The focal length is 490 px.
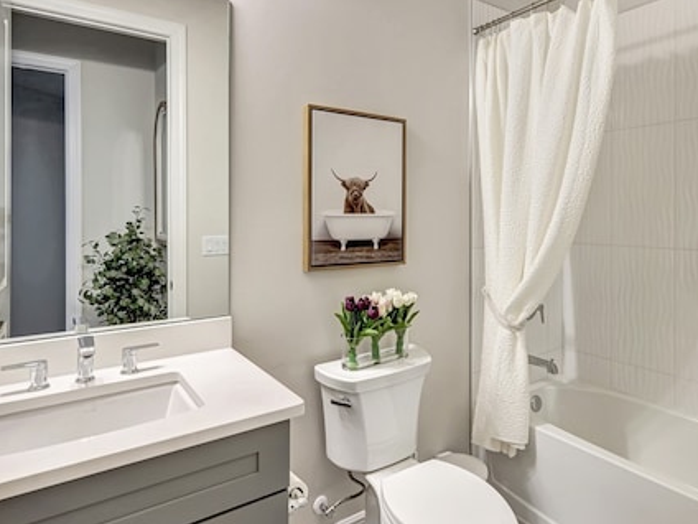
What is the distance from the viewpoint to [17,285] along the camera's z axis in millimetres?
1332

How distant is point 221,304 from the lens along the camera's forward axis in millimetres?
1584

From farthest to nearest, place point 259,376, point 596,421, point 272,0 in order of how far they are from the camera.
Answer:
point 596,421, point 272,0, point 259,376

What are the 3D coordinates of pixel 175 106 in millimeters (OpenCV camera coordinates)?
(-522, -474, 1487)

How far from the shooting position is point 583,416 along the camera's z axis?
2.38 m

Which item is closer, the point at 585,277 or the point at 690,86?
the point at 690,86

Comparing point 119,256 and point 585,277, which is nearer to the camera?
point 119,256

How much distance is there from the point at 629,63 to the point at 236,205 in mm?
1975

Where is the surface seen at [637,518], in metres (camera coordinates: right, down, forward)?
(0.99, 0.87, 1.67)

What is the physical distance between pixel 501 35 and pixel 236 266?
1.40m

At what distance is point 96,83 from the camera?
4.57 feet

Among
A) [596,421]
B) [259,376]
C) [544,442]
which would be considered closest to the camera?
[259,376]

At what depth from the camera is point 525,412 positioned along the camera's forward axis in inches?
75.1

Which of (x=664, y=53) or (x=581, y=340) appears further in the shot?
(x=581, y=340)

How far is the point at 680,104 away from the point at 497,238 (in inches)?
40.7

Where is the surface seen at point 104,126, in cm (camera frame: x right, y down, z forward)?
(-69, -39, 141)

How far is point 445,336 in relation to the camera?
84.7 inches

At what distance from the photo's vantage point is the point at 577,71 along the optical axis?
1.65 metres

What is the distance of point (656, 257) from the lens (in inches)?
84.8

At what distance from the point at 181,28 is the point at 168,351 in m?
0.97

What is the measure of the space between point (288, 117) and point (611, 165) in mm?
1640

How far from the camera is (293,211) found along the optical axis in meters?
1.72

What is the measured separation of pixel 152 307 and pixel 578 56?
1.64 m
